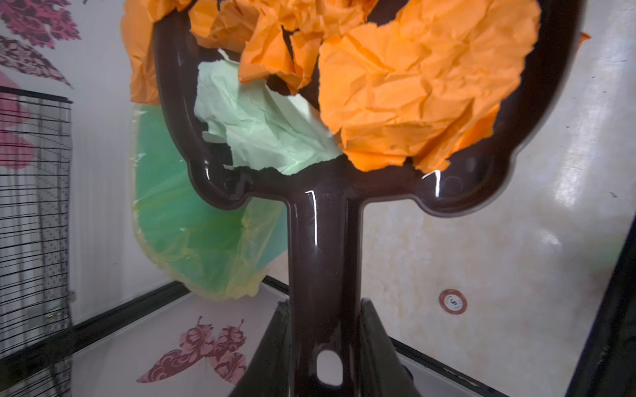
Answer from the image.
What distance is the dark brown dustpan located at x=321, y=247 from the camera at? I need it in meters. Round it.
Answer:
0.09 m
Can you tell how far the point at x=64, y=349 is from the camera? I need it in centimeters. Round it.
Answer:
37 cm
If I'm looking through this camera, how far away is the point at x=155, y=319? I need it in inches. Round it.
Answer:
18 in
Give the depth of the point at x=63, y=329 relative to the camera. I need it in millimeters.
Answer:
376 mm
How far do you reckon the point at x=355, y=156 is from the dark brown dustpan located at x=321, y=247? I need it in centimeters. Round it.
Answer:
4 cm
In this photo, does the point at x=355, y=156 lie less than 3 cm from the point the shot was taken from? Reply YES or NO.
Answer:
NO
